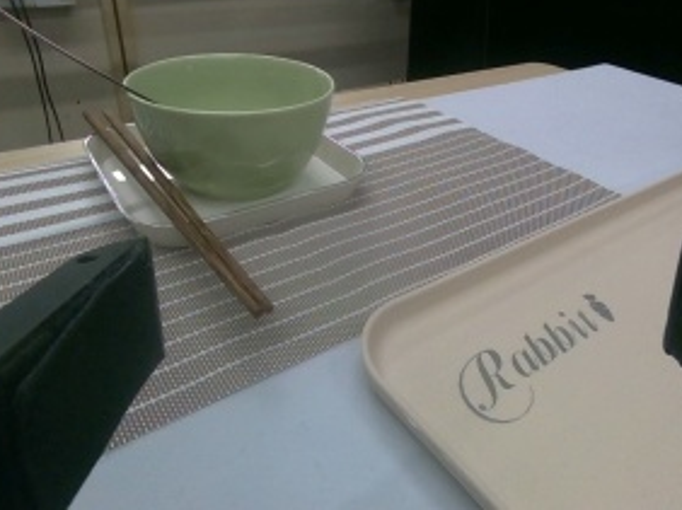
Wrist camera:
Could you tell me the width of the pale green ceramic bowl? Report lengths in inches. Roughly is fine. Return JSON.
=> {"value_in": 4}
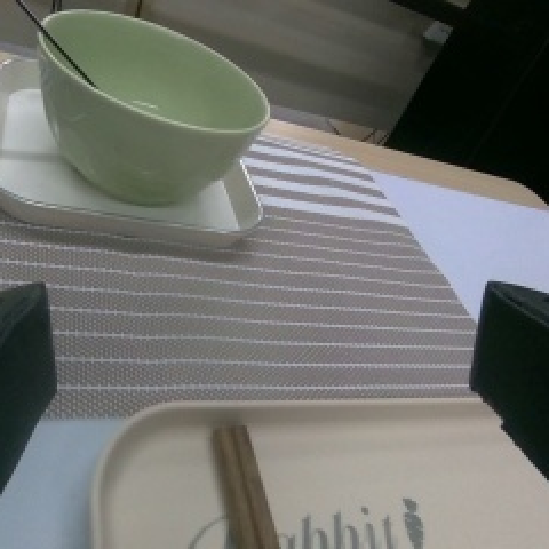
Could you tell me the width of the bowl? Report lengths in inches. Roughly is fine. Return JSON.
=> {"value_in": 4}
